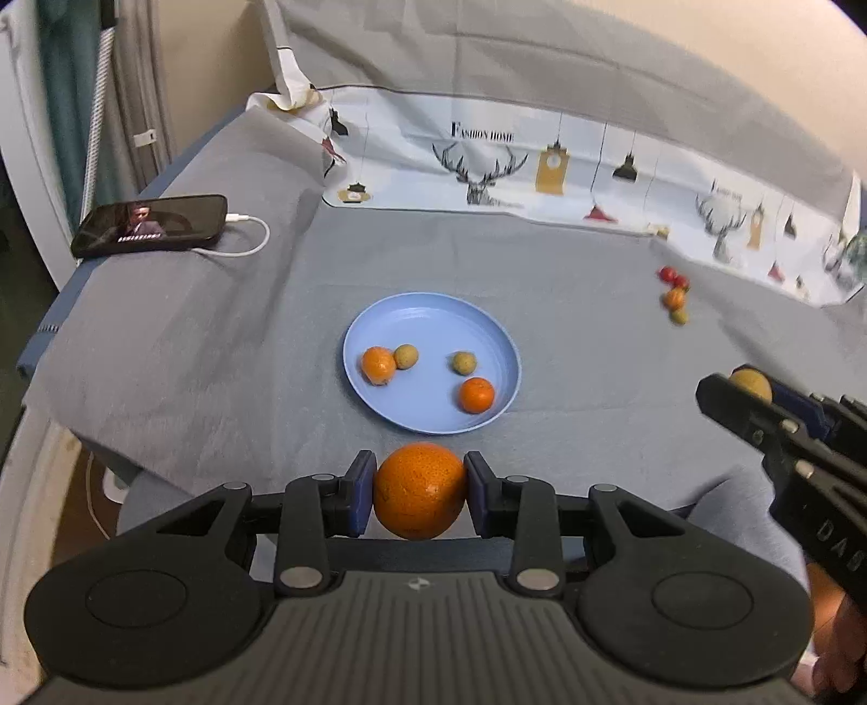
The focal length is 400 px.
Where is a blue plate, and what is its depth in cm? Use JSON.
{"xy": [423, 318], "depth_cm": 49.4}
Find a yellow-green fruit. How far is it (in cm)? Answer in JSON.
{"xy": [679, 316], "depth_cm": 57.5}
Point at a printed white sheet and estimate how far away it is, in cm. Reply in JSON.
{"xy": [569, 173], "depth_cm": 72.2}
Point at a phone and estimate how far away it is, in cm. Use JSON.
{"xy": [151, 225], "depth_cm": 30.2}
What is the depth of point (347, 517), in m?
0.096
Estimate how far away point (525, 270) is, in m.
0.599
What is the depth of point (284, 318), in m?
0.463
